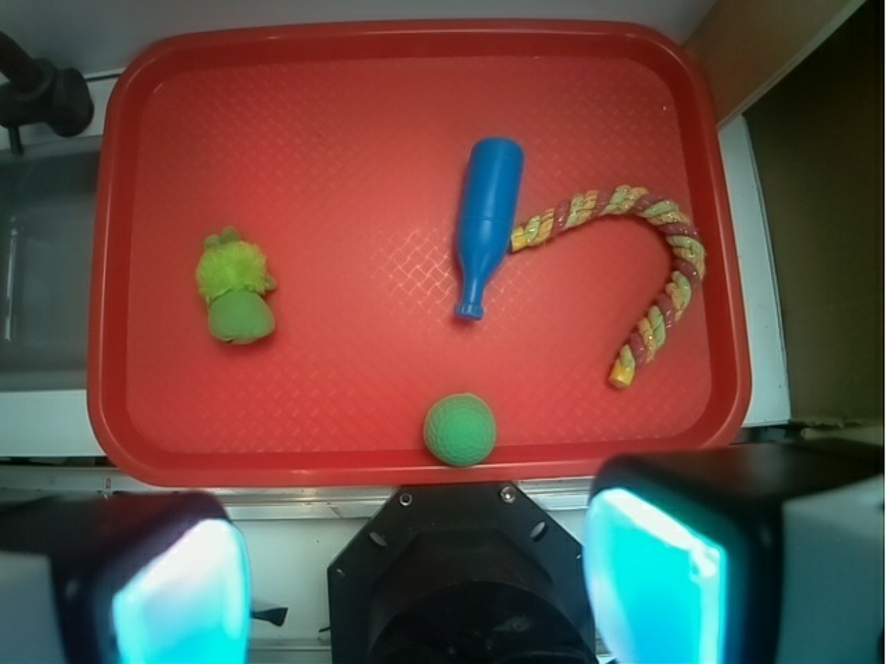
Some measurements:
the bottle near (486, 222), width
3 cm
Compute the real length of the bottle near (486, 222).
11 cm
